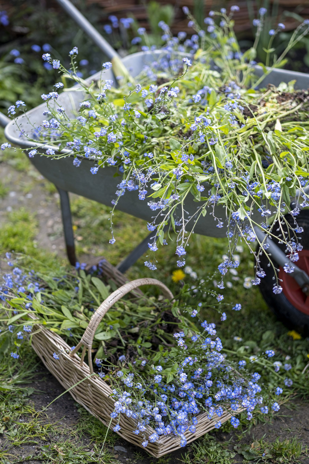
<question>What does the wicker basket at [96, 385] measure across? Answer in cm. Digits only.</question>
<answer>32.4</answer>
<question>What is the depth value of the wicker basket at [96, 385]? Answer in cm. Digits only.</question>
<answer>138.3</answer>
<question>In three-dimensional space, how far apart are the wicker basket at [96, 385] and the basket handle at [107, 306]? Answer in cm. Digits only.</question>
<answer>17.9</answer>
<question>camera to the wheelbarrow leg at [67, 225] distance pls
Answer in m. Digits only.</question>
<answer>1.825</answer>
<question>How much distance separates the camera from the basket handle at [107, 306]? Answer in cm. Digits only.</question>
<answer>137.5</answer>
